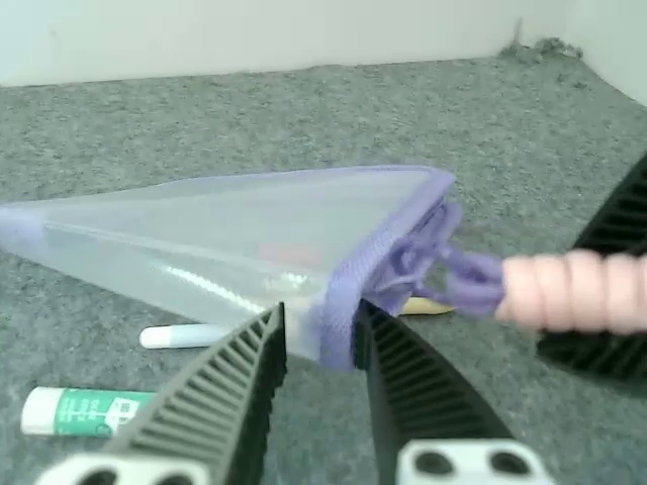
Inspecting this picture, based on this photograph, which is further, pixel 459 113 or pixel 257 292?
pixel 459 113

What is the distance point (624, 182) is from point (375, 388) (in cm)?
7.3

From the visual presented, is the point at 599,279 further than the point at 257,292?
No

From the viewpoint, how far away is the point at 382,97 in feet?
1.584

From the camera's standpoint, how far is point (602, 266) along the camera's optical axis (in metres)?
0.099

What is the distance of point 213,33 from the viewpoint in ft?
1.412

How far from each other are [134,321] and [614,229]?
22.5cm

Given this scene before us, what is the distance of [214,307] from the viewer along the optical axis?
15.9 centimetres

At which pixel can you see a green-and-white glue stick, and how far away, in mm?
[77, 411], 192 mm

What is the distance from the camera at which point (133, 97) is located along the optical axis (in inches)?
15.70

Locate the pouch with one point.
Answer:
(233,244)

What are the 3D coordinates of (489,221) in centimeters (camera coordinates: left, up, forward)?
(-13.5, 1.6, 36.6)

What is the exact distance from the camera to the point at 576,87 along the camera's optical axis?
1.970ft

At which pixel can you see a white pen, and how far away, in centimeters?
(187, 333), 23.9 centimeters

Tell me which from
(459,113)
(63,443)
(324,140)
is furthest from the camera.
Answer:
(459,113)

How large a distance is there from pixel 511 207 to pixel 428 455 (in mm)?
349

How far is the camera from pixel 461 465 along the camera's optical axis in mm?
71

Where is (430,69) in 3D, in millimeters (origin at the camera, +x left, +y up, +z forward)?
(-132, 211, 558)

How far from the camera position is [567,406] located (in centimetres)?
25.9

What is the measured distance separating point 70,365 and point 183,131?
0.214 m
